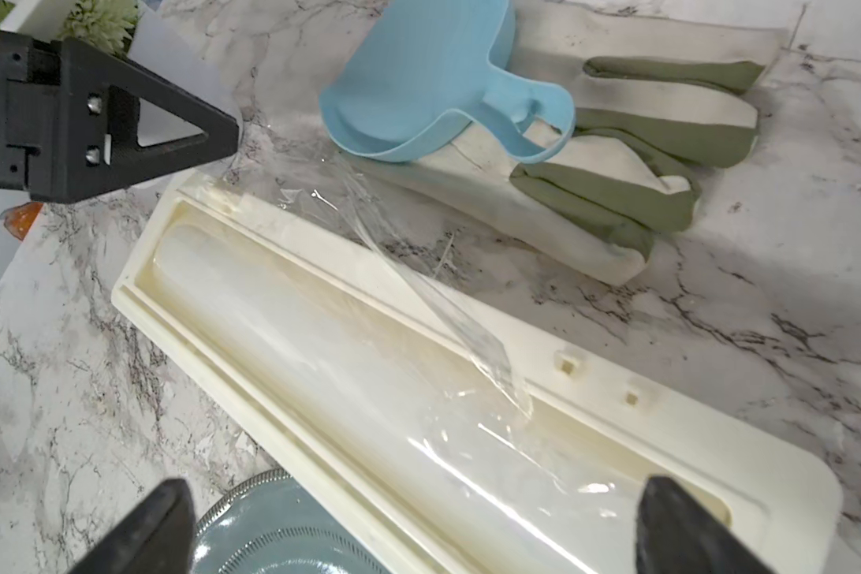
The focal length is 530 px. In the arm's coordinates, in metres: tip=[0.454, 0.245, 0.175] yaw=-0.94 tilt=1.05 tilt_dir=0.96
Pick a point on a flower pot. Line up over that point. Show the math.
Flower pot: pixel (98, 12)
Where the gripper would land: (547, 517)
Gap right in the picture ~ -0.216 m
Gap up in the picture ~ 0.245 m
Picture right, in the arm's axes = (cos(yaw), sin(yaw)) = (cos(-0.94), sin(-0.94)) = (0.590, -0.808)
Picture up, in the arm's axes = (-sin(yaw), cos(yaw)) = (0.808, 0.590)
Move = gap right * picture right + gap up * picture up = -0.216 * (0.590, -0.808) + 0.245 * (0.808, 0.590) = (0.071, 0.319) m
Target = tip + move = (0.454, 0.245) + (0.071, 0.319) = (0.525, 0.564) m
Distance to move = sqrt(0.071**2 + 0.319**2) = 0.327 m
Lined up already (within 0.02 m)? 0.327 >= 0.02, so no
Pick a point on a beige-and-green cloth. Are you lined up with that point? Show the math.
Beige-and-green cloth: pixel (646, 128)
Where the gripper would land: (547, 517)
Gap right in the picture ~ 0.053 m
Gap up in the picture ~ 0.154 m
Picture right, in the arm's axes = (cos(yaw), sin(yaw)) = (cos(-0.94), sin(-0.94)) = (0.590, -0.808)
Picture up, in the arm's axes = (-sin(yaw), cos(yaw)) = (0.808, 0.590)
Move = gap right * picture right + gap up * picture up = 0.053 * (0.590, -0.808) + 0.154 * (0.808, 0.590) = (0.156, 0.048) m
Target = tip + move = (0.454, 0.245) + (0.156, 0.048) = (0.610, 0.293) m
Distance to move = sqrt(0.156**2 + 0.048**2) = 0.163 m
Lined up (within 0.02 m)? 0.163 >= 0.02, so no
